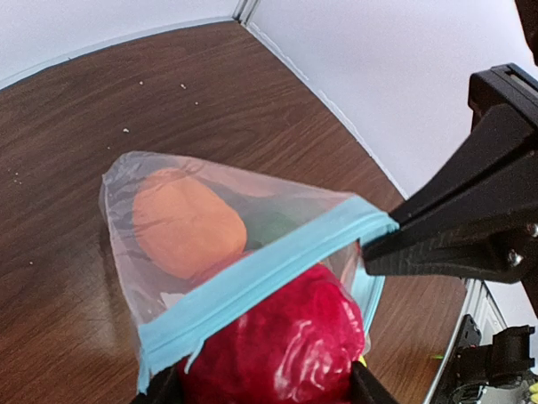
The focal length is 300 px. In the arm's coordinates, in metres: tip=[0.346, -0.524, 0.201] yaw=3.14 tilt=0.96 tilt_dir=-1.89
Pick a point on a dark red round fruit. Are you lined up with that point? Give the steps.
Dark red round fruit: pixel (274, 369)
Where the gripper would land, going straight down: (264, 377)
Offset right in the picture ≈ -0.009 m, after correcting for the viewing angle (in raw pixels, the point is right of the landing spot)
Offset up in the picture ≈ 0.003 m
Picture right, in the arm's axes = (cos(yaw), sin(yaw)) = (cos(3.14), sin(3.14)) = (-1.000, 0.002)
Picture up, in the arm's axes = (-sin(yaw), cos(yaw)) = (-0.002, -1.000)
Move = offset right * picture right + offset up * picture up = -0.009 * (-1.000, 0.002) + 0.003 * (-0.002, -1.000) = (0.009, -0.003) m
New position = tip + move = (0.346, -0.524) + (0.009, -0.003) = (0.355, -0.527) m
Length of the move = sqrt(0.009^2 + (-0.003)^2) = 0.009 m
Lined up (within 0.02 m)? 0.009 < 0.02, so yes
